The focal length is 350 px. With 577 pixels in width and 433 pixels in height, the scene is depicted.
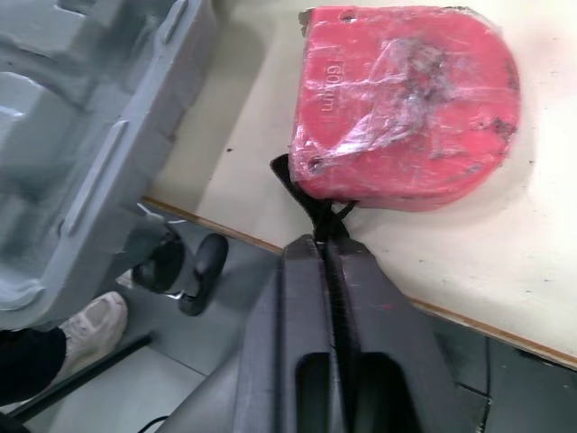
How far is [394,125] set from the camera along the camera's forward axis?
8.7 centimetres

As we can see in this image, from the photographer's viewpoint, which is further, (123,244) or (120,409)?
(120,409)

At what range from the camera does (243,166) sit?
0.110 metres

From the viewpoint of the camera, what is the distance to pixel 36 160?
4.40 inches

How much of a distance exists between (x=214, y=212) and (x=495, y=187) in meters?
0.081

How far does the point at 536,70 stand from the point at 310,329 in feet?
0.328

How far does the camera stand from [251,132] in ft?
0.366

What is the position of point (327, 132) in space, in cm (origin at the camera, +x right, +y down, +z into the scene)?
(1.0, -2.2, 9.1)

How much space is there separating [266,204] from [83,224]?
1.97 inches

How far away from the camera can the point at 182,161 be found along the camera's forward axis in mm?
114

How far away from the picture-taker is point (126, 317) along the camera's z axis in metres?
0.815

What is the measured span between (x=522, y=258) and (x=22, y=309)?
133 mm

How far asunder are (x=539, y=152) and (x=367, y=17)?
0.197 ft

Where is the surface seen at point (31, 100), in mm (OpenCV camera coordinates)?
(-81, -37, 111)

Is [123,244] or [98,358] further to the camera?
[98,358]

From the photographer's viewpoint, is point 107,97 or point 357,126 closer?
point 357,126

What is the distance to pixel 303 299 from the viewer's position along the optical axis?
0.217 ft

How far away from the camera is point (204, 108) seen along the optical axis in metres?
0.116

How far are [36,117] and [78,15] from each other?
37mm

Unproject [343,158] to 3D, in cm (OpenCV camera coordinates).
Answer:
(1.4, -1.5, 8.8)

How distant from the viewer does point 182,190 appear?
11.2 cm

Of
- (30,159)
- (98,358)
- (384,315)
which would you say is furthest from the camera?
(98,358)

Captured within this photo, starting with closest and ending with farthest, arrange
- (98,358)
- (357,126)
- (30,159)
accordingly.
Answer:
(357,126), (30,159), (98,358)
